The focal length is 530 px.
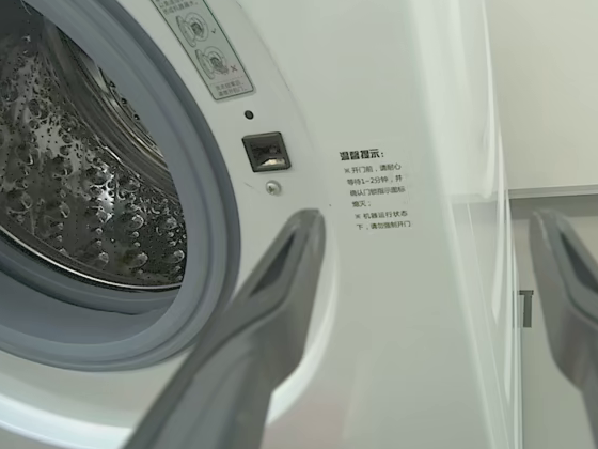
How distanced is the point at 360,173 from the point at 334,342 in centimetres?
11.3

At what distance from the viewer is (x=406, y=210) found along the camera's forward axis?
24.5 cm

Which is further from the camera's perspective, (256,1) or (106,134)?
(106,134)

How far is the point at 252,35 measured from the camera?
23.8 cm

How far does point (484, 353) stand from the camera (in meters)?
0.305

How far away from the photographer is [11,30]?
24.15 inches

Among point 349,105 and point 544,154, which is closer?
point 349,105

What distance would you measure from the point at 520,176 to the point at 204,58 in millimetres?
720

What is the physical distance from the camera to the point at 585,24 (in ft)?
2.163

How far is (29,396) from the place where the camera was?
47.7 centimetres

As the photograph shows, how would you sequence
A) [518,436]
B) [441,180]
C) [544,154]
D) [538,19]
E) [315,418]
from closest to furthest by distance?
[441,180]
[315,418]
[518,436]
[538,19]
[544,154]

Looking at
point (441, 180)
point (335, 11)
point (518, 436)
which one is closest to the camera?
point (335, 11)

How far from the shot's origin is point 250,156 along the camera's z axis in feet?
0.897

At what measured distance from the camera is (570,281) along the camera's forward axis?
7.8 centimetres

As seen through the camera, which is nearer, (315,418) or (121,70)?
(121,70)

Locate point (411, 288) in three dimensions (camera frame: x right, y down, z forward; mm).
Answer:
(58, 33, 271)

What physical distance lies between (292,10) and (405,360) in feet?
0.652

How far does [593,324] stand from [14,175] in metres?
0.637

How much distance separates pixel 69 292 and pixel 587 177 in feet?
2.440

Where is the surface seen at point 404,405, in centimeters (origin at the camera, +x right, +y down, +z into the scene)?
(6.4, 11.0, 32.4)

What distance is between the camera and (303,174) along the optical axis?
27.1 centimetres

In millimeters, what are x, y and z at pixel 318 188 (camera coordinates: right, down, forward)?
(10, -18, 271)

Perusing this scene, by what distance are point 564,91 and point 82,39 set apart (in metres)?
0.694
